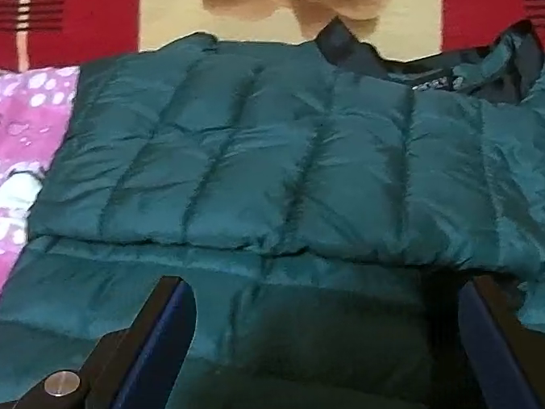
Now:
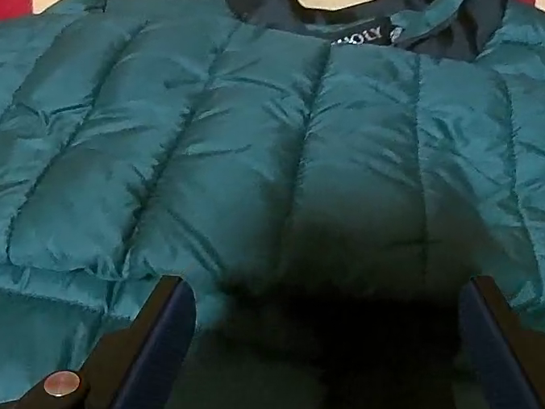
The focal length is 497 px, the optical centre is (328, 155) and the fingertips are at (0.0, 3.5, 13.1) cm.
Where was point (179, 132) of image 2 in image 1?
[314, 150]
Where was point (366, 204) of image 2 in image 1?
[456, 202]
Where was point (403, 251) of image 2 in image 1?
[483, 235]
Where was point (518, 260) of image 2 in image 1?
out of view
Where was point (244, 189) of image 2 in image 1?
[371, 188]
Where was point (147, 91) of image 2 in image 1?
[281, 119]
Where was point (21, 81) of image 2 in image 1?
[165, 104]
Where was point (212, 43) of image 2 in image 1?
[324, 84]
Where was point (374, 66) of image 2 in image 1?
[448, 106]
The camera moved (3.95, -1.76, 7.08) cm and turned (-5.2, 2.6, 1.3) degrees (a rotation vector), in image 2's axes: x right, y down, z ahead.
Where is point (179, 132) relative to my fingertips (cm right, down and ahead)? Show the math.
Same point in image 1: (314, 150)
Lens distortion: small
Corrected for the turn = (314, 150) rotated by (5.2, -2.6, -1.3) degrees = (291, 105)
Disparity in x = 291 - 179 = 112 px
Pixels from centre = 291 - 328 = -37 px
Depth = (focal length × move right - pixels from centre × move ahead) / disparity = (497 × 3.95 - (-37) × 7.08) / 112 = (1963.15 - (-261.96)) / 112 = 2225.11 / 112 = 19.9 cm
Right of the camera ≈ -6.1 cm
Down from the camera ≈ -0.9 cm
Offset = (right, down, depth) - fingertips = (-6.1, -0.9, 19.9) - (0.0, 3.5, 13.1) = (-6.1, -4.4, 6.8) cm
Would the fingertips close on that exact spot? no
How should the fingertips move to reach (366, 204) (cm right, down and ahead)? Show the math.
Same point in image 1: (456, 202)
Lens distortion: small
Corrected for the turn = (456, 202) rotated by (5.2, -2.6, -1.3) degrees = (432, 154)
Disparity in x = 432 - 366 = 66 px
Pixels from centre = 432 - 328 = 104 px
Depth = (focal length × move right - pixels from centre × move ahead) / disparity = (497 × 3.95 - 104 × 7.08) / 66 = (1963.15 - 736.32) / 66 = 1226.83 / 66 = 18.6 cm
Right of the camera = (x - centre x) × depth / focal length = (366 - 328) × 18.6 / 497 = 1.4 cm
Down from the camera = (y - centre y) × depth / focal length = (204 - 155) × 18.6 / 497 = 1.8 cm
Offset = (right, down, depth) - fingertips = (1.4, 1.8, 18.6) - (0.0, 3.5, 13.1) = (1.4, -1.7, 5.5) cm
Would the fingertips close on that exact spot? no
